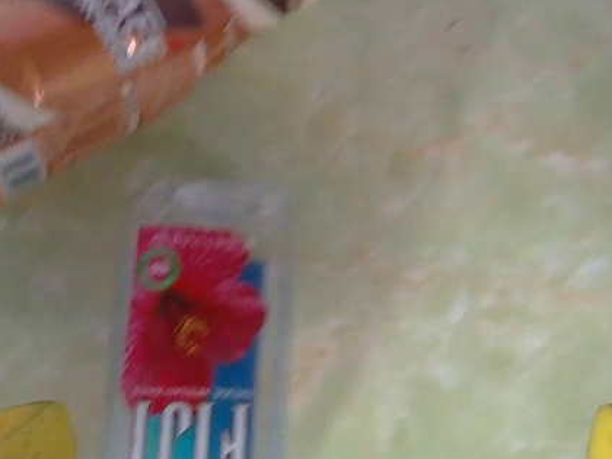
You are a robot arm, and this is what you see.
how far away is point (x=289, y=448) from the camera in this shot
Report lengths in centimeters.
21.8 cm.
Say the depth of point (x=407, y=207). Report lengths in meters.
0.249 m.
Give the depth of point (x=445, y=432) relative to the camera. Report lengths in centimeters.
23.3 cm.
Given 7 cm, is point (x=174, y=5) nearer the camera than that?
No.
